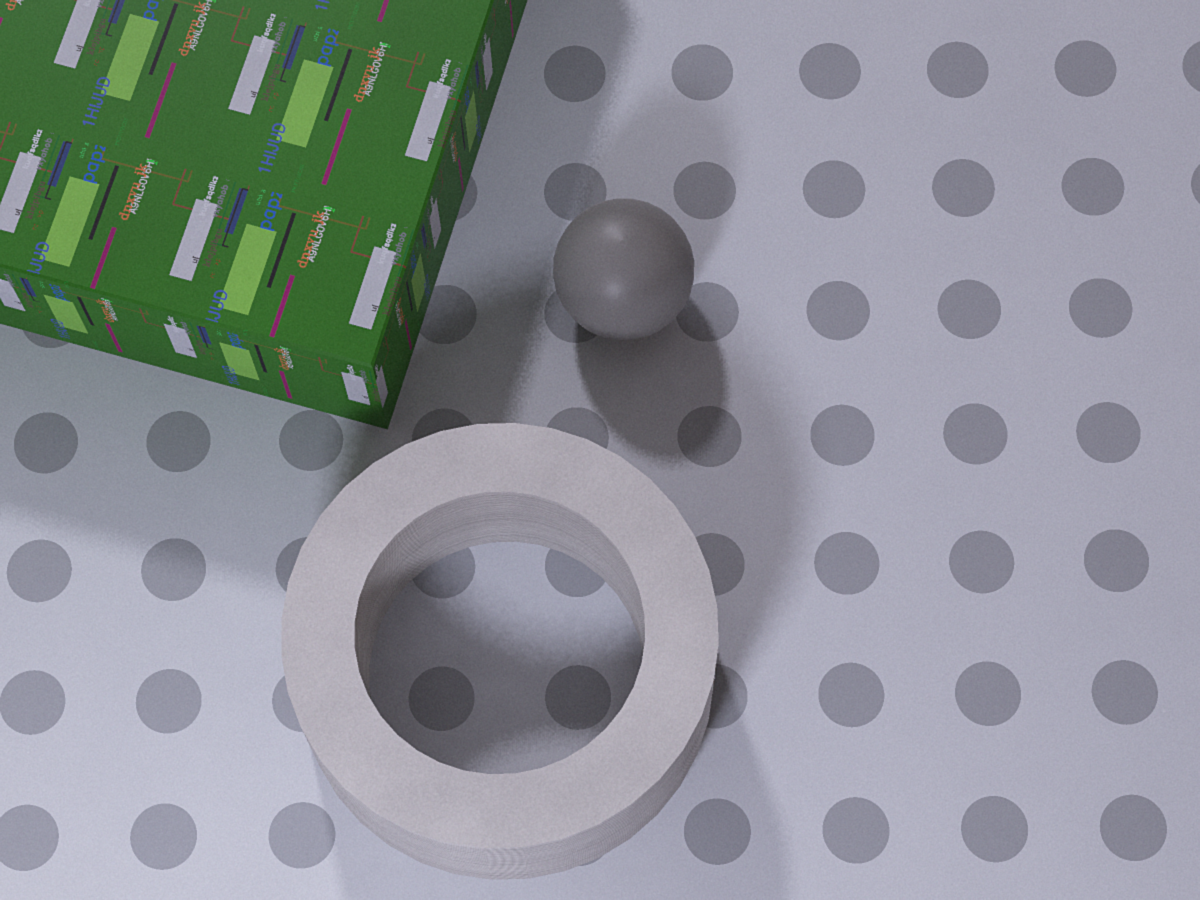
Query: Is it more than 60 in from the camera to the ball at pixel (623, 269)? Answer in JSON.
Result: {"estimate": false}
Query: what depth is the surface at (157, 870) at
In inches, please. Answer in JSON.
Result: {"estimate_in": 31.7}
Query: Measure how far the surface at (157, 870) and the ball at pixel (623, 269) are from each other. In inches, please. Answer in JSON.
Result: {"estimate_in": 8.1}
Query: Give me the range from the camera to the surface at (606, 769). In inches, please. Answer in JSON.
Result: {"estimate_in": 30.0}
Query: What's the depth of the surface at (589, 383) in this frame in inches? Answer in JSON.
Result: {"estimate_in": 33.3}
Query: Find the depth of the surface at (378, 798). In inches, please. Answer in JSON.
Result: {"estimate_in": 30.0}
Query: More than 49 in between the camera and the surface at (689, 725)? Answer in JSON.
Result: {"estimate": false}
